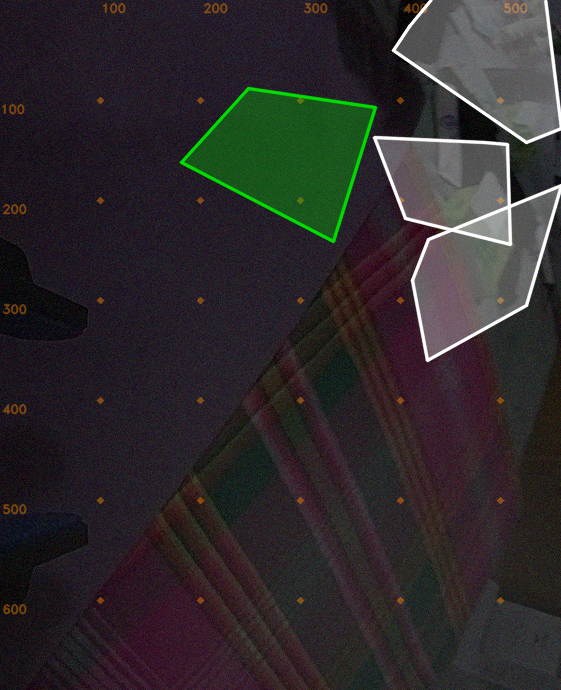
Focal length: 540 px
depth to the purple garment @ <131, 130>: 18 cm
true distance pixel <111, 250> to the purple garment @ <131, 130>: 5 cm
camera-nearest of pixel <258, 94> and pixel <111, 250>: Pixel <111, 250>
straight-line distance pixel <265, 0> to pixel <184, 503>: 26 cm
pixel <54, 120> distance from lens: 16 cm
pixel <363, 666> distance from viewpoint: 26 cm
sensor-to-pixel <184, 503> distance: 20 cm
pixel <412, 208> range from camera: 35 cm
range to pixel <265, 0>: 25 cm
